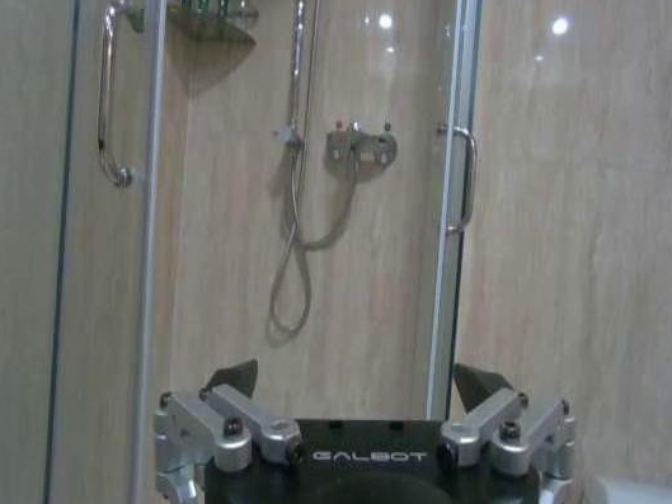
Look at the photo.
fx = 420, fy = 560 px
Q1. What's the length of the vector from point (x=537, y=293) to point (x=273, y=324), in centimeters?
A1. 74.2

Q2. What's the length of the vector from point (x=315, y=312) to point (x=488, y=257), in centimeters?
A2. 49.9

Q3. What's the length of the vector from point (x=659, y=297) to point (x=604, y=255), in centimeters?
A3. 15.3

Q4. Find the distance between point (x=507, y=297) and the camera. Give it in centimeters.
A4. 112.7

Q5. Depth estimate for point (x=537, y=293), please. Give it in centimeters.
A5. 111.4

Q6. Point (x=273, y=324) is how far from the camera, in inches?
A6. 48.6

